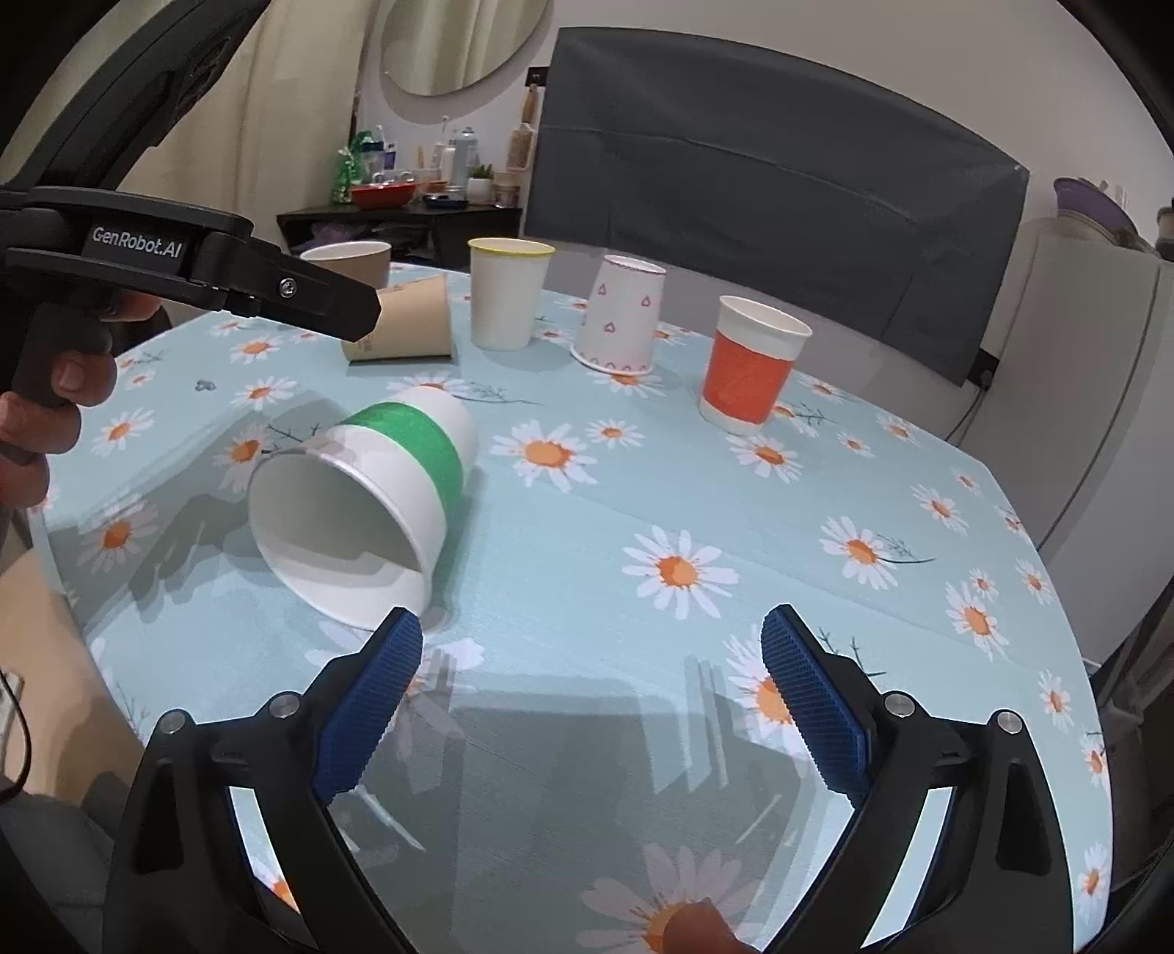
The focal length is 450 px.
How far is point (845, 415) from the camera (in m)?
0.417
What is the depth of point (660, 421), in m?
0.317
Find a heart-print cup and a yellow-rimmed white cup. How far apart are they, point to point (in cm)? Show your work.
Heart-print cup: at (617, 332), depth ≈ 34.9 cm
Yellow-rimmed white cup: at (507, 269), depth ≈ 31.8 cm
Difference in the image plane ≈ 9.7 cm
Depth difference = 34.9 − 31.8 = 3.1 cm
Straight-line distance = √(difference in the image plane² + depth difference²) = √(9.7² + 3.1²) = 10.2 cm
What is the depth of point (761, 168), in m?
0.735
